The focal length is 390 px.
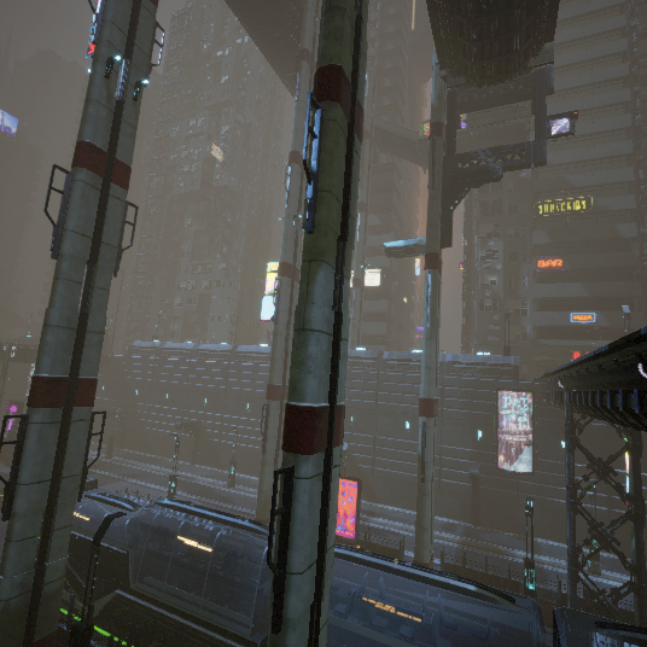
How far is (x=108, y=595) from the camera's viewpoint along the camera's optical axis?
616 inches

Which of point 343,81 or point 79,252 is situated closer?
point 343,81

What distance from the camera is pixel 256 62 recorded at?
7093 cm

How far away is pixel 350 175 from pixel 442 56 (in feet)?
57.4

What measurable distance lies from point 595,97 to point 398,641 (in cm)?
5342

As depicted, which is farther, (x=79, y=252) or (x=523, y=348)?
(x=523, y=348)

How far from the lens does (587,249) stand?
40.6 meters

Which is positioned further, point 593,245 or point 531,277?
point 531,277

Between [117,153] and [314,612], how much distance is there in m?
17.6

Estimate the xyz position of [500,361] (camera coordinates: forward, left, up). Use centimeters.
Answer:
(3380, -1534, -329)

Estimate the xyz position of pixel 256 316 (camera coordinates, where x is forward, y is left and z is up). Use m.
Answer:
(70.83, 12.36, 1.25)

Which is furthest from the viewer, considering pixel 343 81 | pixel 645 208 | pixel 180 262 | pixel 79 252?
pixel 180 262

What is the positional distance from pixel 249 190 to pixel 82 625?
6566 centimetres

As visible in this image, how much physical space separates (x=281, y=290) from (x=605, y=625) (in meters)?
23.3

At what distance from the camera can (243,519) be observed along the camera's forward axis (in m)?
15.3

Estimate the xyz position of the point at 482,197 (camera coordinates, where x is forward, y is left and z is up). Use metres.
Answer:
(46.98, -19.23, 15.33)

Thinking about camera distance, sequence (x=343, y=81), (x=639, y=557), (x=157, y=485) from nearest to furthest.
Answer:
1. (x=343, y=81)
2. (x=639, y=557)
3. (x=157, y=485)

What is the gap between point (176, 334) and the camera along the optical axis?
225 ft

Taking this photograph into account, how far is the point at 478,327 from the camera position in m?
44.8

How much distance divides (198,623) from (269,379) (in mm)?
15219

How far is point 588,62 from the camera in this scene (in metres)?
43.4

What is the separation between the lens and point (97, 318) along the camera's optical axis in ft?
49.8

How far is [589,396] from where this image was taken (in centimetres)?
1386
